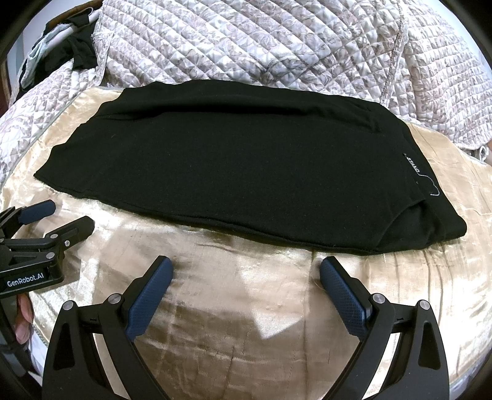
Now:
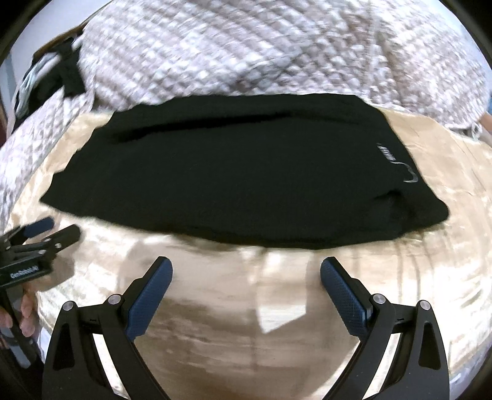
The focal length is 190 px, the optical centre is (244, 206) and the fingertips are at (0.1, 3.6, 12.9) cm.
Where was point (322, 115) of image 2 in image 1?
[345, 118]
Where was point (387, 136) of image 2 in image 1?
[409, 147]
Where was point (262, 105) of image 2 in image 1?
[284, 98]
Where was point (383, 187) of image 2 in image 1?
[413, 198]
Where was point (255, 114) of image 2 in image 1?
[277, 106]
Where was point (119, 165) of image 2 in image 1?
[128, 142]
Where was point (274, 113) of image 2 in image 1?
[296, 108]
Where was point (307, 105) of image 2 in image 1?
[331, 105]
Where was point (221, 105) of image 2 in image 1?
[241, 92]
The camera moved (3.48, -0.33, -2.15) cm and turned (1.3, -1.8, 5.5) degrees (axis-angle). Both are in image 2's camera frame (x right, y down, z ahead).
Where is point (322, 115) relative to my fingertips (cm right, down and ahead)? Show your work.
In image 1: (345, 118)
Lens distortion: too large to triangulate
Depth by eye ≈ 23.7 cm
Right of the camera ≈ 11.4 cm
Down from the camera ≈ -13.2 cm
From the fingertips = (right, down, depth) − fingertips = (11.4, -13.2, 23.7) − (0.1, 3.6, 12.9) = (11.3, -16.8, 10.8) cm
Would closing now pinch that exact spot? no
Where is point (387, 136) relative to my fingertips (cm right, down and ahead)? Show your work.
In image 1: (409, 147)
Lens distortion: too large to triangulate
Depth by eye ≈ 20.1 cm
Right of the camera ≈ 20.5 cm
Down from the camera ≈ -10.1 cm
From the fingertips = (right, down, depth) − fingertips = (20.5, -10.1, 20.1) − (0.1, 3.6, 12.9) = (20.4, -13.7, 7.2) cm
Would closing now pinch that exact spot? no
